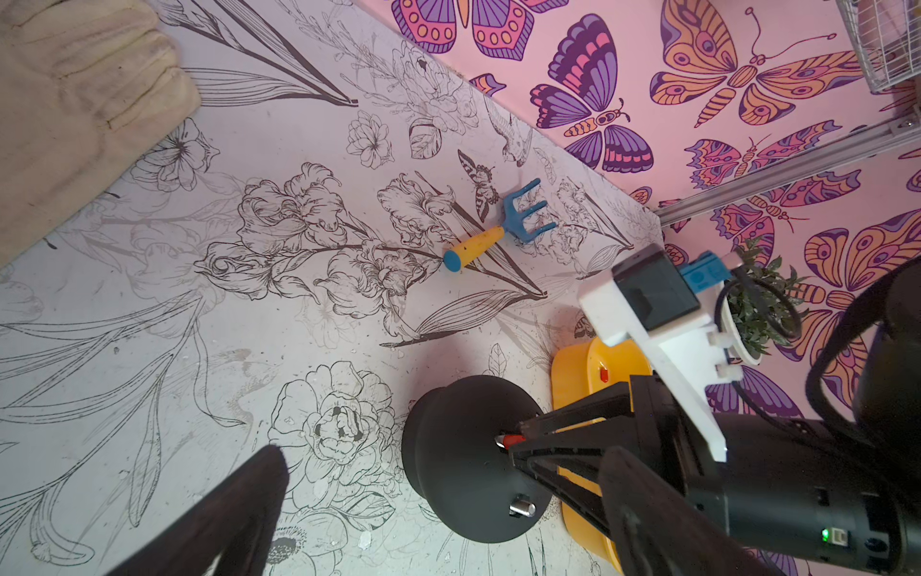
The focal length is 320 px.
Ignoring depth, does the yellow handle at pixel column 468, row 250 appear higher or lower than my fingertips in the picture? higher
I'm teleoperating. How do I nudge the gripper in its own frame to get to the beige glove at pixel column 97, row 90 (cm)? 24.0cm left, then 9.9cm up, then 19.2cm forward
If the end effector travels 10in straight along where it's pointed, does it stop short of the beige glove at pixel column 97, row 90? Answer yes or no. no
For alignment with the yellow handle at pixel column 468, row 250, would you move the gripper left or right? right
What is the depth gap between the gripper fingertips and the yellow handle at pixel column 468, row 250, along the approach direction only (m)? 0.286m
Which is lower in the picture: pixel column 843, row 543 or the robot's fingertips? pixel column 843, row 543
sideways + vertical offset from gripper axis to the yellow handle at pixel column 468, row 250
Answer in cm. 2.7cm right, then 4.9cm down
